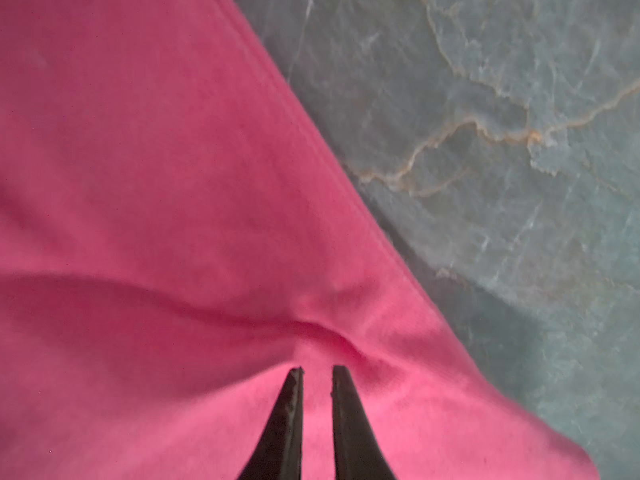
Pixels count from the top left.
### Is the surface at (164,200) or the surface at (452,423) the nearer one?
surface at (164,200)

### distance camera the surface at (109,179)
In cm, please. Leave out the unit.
7.2

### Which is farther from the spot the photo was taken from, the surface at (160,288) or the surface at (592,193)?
surface at (592,193)

